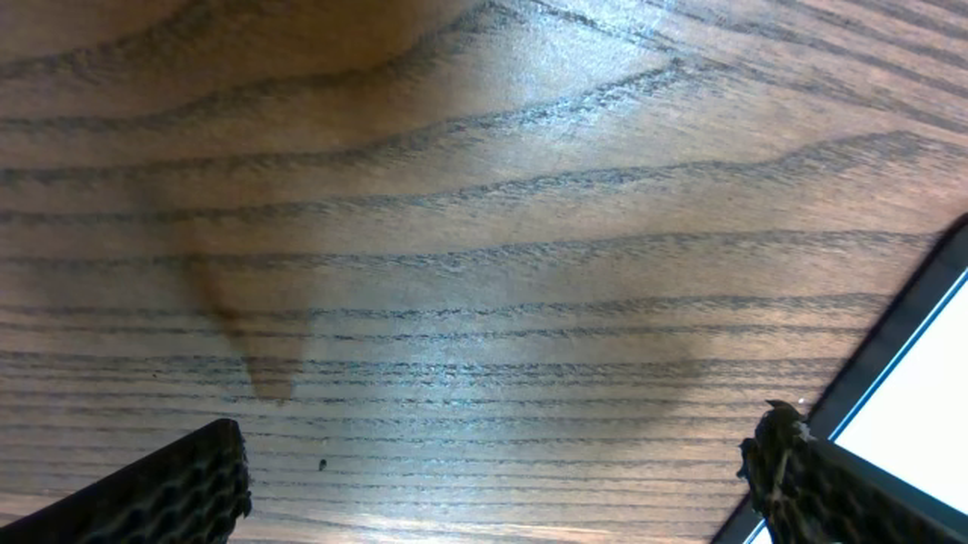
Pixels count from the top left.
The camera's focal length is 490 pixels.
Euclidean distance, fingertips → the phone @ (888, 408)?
It measures 10.7 cm.
